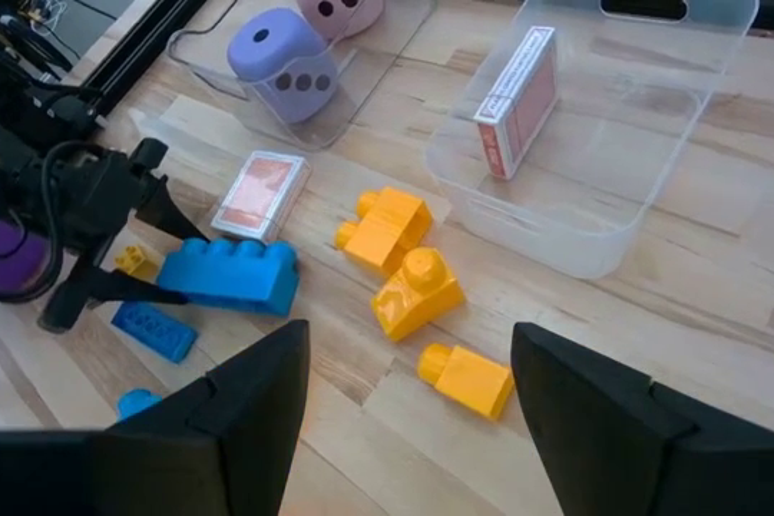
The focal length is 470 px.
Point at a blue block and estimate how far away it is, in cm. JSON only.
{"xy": [235, 277], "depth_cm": 38.9}
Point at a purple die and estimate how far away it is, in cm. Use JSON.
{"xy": [280, 59], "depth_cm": 42.3}
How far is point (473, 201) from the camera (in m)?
0.295
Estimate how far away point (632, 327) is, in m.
0.296
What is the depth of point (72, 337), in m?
0.475
